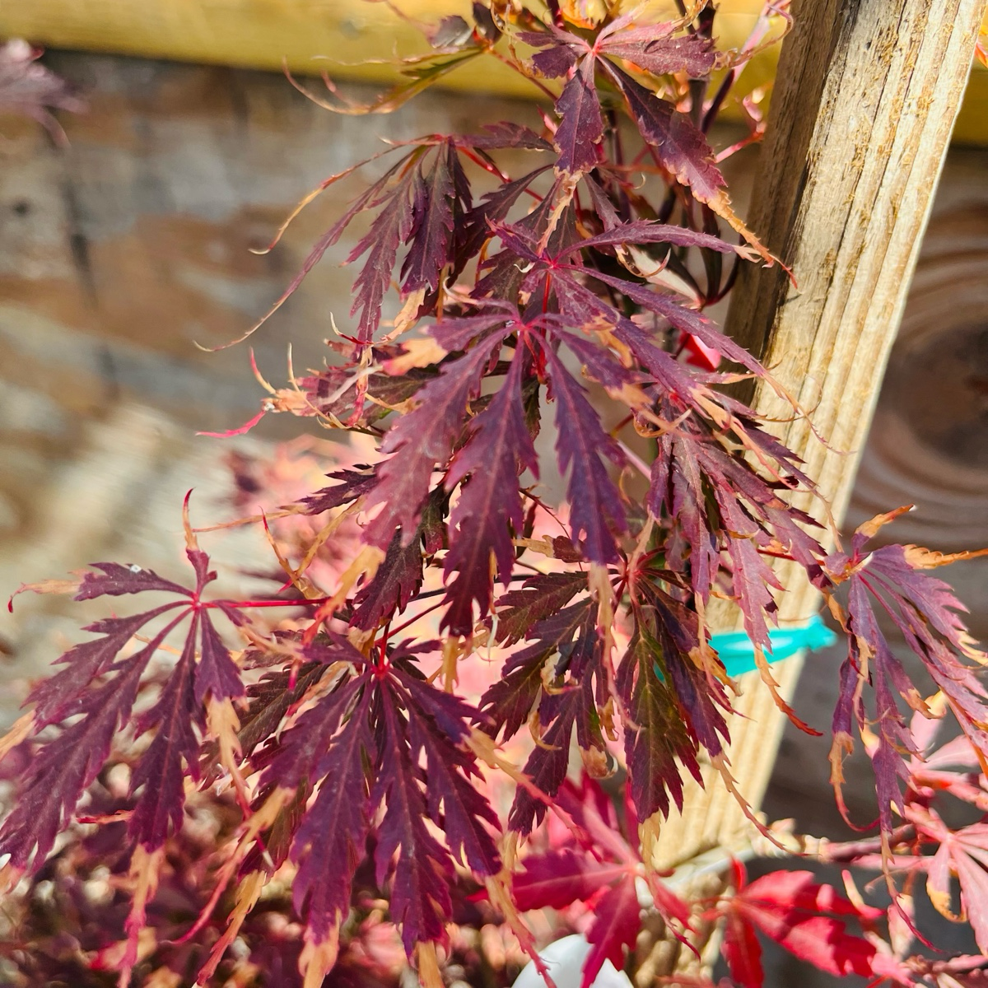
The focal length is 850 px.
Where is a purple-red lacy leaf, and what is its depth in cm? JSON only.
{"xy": [488, 502], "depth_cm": 15.4}
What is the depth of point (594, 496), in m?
0.155
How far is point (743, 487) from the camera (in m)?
0.189
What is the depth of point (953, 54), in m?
0.208
